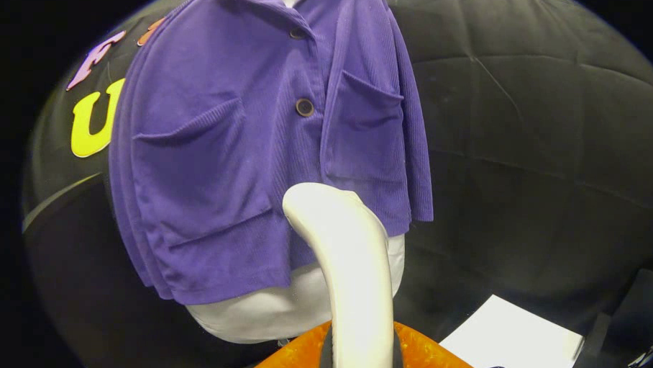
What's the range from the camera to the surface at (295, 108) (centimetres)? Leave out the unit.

21

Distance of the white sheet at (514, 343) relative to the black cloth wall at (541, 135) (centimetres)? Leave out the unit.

62

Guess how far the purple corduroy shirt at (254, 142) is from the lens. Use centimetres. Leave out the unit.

22

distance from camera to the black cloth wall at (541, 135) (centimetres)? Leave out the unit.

37

